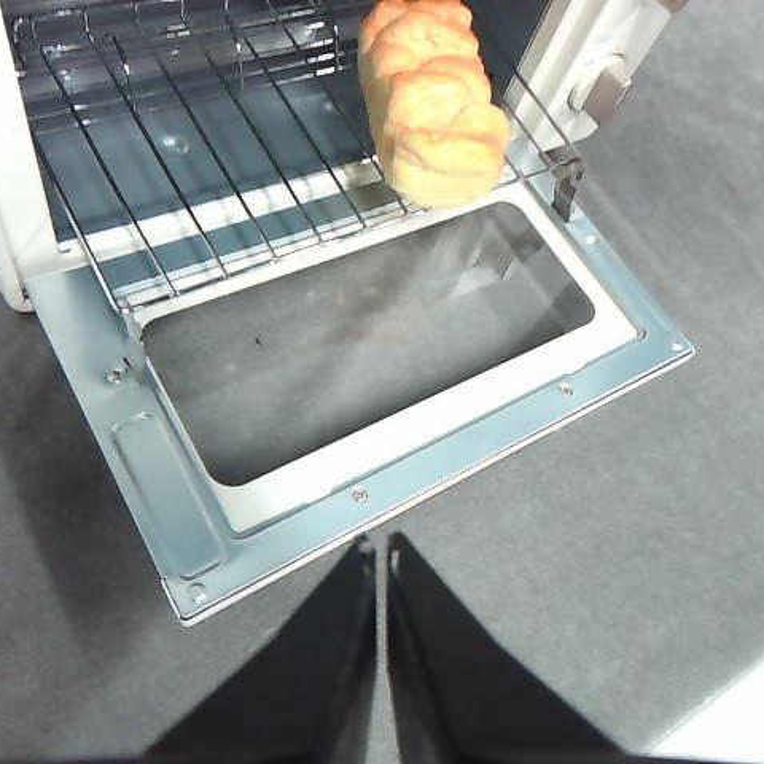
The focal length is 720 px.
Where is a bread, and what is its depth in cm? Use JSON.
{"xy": [440, 134], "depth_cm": 29.9}
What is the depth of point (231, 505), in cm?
29.1
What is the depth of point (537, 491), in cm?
37.2
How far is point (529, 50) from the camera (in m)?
0.375
